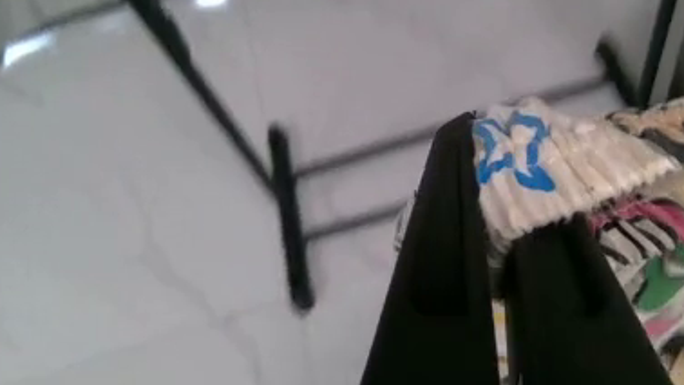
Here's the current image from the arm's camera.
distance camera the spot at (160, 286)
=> 1154 millimeters
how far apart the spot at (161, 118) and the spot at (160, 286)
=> 398 millimeters
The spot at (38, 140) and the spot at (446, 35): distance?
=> 937 millimeters
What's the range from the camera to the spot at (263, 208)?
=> 1186 millimeters
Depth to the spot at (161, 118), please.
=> 1357 millimeters
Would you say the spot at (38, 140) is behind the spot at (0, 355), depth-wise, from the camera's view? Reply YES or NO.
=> YES
